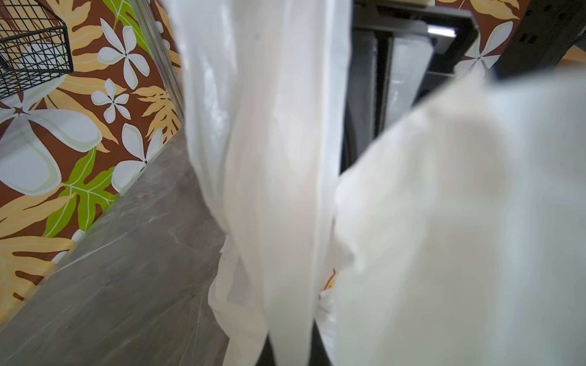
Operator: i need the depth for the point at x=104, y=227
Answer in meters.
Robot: The depth is 0.448m.
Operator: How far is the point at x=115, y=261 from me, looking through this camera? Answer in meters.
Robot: I'd say 0.393m.
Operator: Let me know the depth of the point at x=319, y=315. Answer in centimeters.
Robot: The point at x=319, y=315 sits about 10.9cm away.
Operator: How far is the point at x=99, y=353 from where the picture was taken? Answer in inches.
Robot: Approximately 11.7in.
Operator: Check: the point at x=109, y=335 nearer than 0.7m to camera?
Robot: yes
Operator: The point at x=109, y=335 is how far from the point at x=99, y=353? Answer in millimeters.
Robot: roughly 20mm
